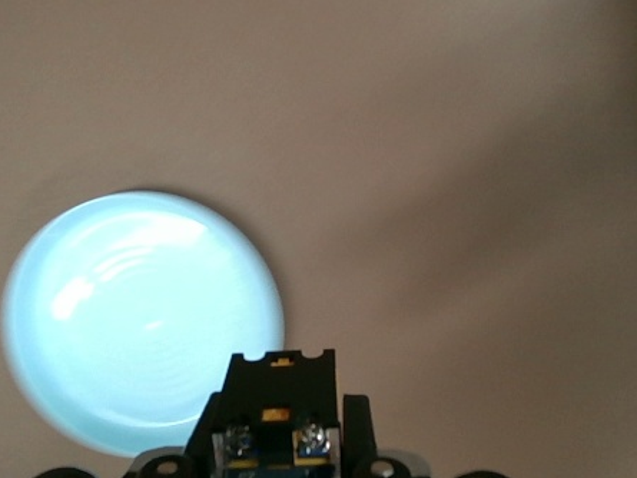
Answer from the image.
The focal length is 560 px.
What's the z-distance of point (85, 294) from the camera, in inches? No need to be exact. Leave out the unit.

15

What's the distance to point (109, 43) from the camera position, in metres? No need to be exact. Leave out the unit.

0.36

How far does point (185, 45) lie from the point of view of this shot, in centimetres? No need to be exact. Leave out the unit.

36

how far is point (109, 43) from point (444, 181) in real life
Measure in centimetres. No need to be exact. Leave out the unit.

24

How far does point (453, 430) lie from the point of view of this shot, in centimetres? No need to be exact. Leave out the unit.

39

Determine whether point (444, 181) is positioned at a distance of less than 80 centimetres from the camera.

Yes

